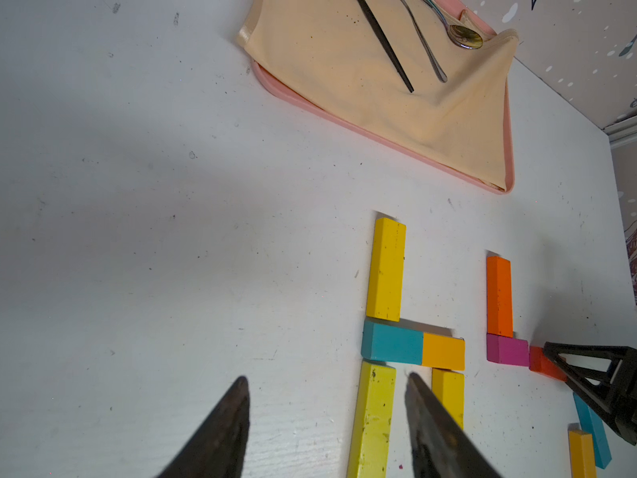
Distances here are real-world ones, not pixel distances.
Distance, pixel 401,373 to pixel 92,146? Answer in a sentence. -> It comes to 11.9 inches.
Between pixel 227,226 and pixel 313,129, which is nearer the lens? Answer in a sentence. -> It looks like pixel 227,226 is nearer.
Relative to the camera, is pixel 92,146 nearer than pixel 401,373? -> Yes.
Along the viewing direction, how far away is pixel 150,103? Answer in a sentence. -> That's 7.9 inches.
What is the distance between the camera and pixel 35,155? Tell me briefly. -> 6.6 inches or so.
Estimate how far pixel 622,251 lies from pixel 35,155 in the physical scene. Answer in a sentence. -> My estimate is 35.2 inches.
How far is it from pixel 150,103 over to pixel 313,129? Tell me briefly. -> About 5.2 inches, straight-line.
